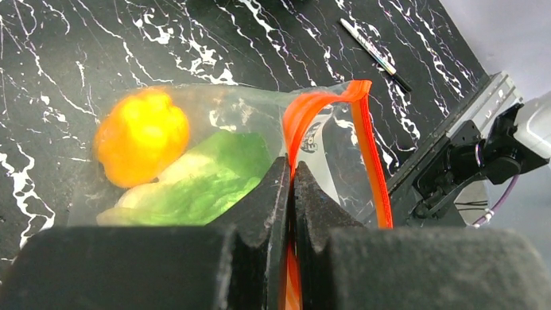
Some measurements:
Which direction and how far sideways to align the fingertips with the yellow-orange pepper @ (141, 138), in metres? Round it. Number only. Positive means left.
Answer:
0.12
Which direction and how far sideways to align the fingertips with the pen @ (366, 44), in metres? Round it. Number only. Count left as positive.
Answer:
-0.11
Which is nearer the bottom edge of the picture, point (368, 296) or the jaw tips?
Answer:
Point (368, 296)
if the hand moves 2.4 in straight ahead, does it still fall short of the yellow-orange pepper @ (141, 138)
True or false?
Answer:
True
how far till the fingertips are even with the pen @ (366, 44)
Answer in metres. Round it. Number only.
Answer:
0.36
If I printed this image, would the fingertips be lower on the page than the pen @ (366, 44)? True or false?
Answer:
True
